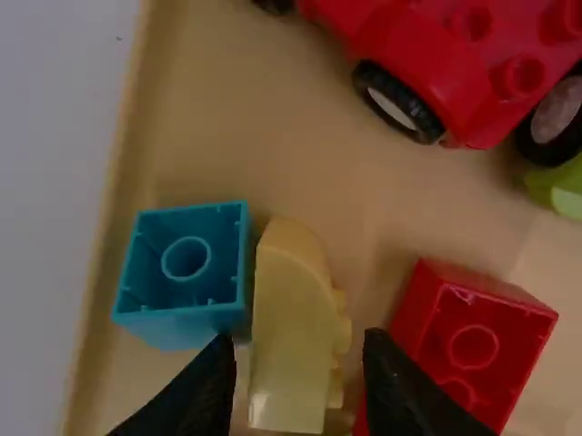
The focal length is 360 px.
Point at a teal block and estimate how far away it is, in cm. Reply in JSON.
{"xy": [186, 259], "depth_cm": 9.3}
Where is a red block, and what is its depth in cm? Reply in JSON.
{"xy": [473, 337], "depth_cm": 9.7}
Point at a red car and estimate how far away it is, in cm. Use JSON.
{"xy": [446, 64], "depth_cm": 7.2}
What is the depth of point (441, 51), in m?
0.072
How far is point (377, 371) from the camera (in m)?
0.080
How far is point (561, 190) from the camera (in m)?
0.086
